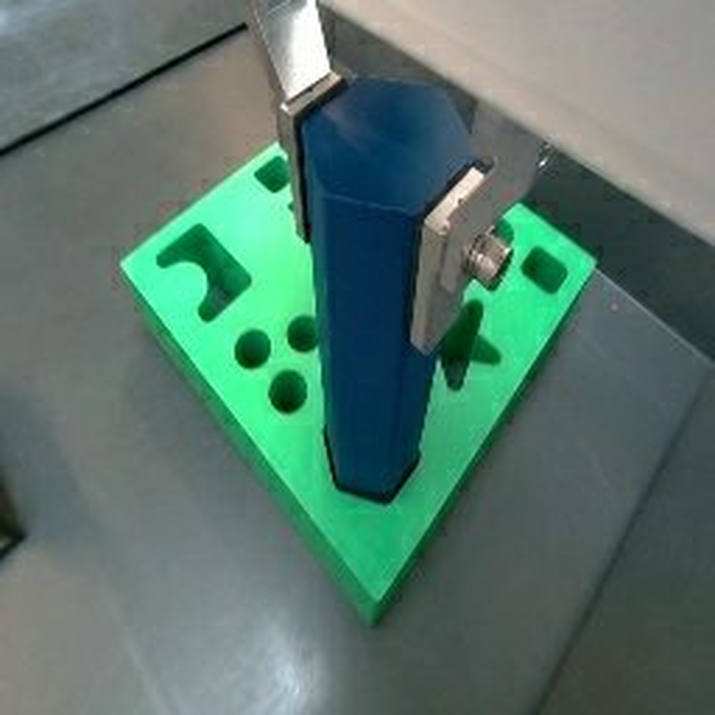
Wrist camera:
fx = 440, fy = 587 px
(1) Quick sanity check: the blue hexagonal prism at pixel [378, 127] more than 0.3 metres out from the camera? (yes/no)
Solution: No
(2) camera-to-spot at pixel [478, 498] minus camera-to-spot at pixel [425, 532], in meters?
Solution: Estimated 0.055 metres.
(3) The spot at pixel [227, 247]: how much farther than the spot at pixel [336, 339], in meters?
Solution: 0.140 metres, approximately.
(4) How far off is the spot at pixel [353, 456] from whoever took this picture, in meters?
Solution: About 0.187 metres from the camera.
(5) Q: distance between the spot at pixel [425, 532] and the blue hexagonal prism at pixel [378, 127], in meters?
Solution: My estimate is 0.146 metres.
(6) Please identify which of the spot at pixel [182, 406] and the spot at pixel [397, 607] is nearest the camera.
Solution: The closer one is the spot at pixel [397, 607].
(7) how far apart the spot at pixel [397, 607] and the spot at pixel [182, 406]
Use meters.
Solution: They're about 0.166 metres apart.
